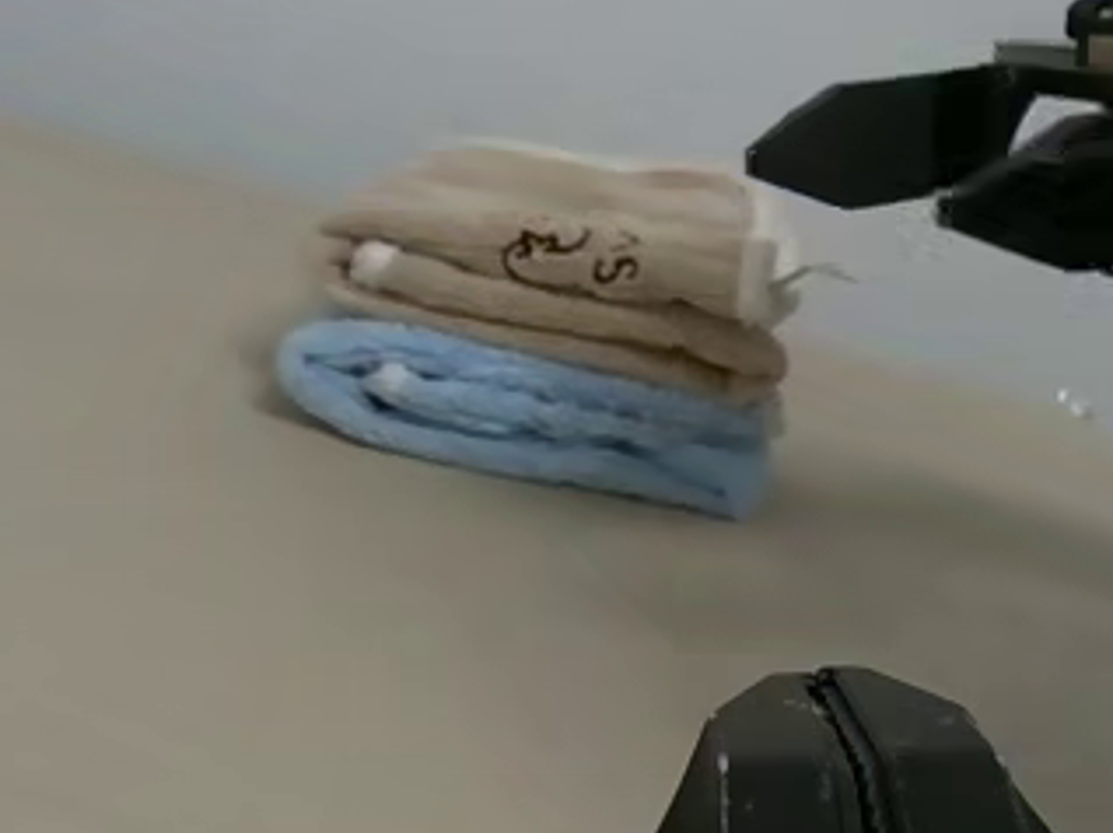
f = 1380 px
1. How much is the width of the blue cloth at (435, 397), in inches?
Roughly 1.4 in
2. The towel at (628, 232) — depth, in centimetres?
Roughly 40.8 cm
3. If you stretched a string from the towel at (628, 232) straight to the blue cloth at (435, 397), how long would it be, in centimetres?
Roughly 7.5 cm
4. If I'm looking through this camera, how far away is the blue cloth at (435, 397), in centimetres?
Roughly 40.4 cm
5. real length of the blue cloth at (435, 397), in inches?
Roughly 6.0 in
